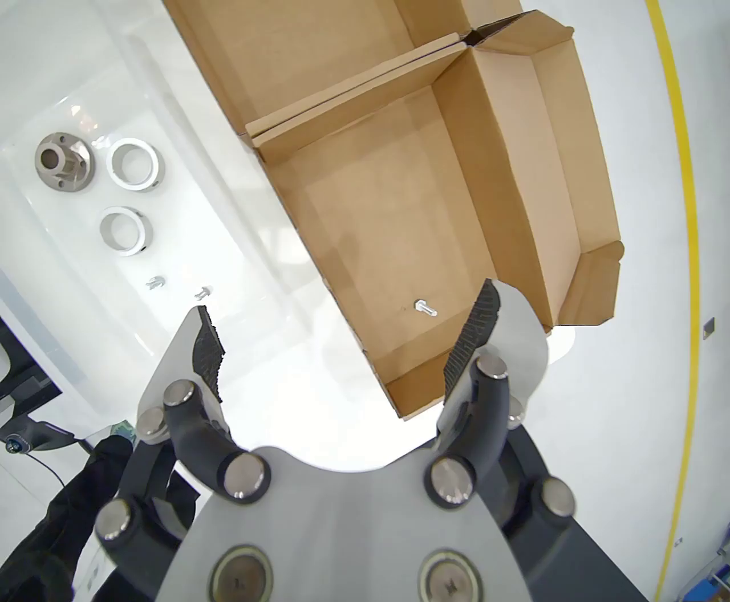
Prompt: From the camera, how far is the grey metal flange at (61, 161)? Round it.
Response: approximately 23 centimetres

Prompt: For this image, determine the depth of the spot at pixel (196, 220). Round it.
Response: approximately 29 centimetres

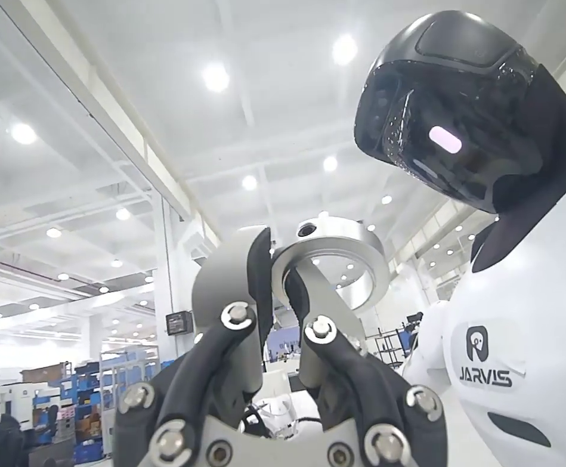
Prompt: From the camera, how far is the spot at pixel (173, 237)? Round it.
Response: approximately 649 centimetres

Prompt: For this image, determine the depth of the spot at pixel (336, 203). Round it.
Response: approximately 753 centimetres

